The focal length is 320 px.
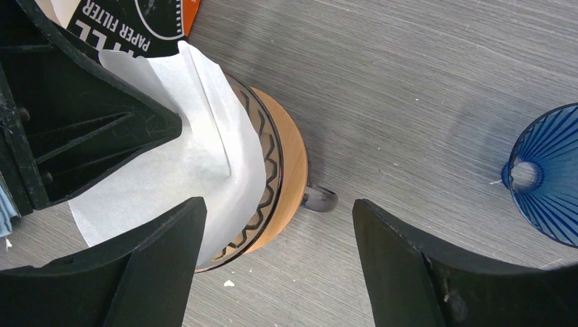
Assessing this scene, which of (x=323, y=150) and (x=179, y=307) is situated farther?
(x=323, y=150)

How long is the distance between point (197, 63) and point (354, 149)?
0.198m

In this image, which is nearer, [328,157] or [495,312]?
[495,312]

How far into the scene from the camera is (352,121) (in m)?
0.306

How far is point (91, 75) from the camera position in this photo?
0.410ft

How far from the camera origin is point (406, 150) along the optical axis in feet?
0.975

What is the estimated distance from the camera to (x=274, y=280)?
0.311 meters

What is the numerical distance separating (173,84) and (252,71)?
7.13 inches

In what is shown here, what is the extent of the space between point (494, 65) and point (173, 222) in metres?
0.310

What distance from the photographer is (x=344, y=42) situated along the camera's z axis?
0.311 meters

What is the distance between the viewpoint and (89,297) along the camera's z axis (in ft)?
0.199

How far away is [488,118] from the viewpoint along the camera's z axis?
0.287m

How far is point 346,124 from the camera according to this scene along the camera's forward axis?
0.307 metres

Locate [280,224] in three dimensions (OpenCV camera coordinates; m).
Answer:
(-0.006, 0.040, 0.206)

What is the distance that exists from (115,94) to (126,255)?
8.7 centimetres

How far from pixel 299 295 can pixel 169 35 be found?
0.943 feet

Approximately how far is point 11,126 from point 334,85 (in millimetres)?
259

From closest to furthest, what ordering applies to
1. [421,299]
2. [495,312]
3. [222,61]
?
[495,312] → [421,299] → [222,61]

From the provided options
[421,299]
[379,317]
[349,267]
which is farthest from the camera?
[349,267]

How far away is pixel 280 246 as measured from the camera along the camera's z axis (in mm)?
312

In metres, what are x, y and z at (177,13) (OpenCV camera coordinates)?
(-0.110, -0.148, 0.309)

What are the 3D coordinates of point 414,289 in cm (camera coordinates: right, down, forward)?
(3.3, 3.4, 8.4)

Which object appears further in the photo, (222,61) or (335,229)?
(222,61)
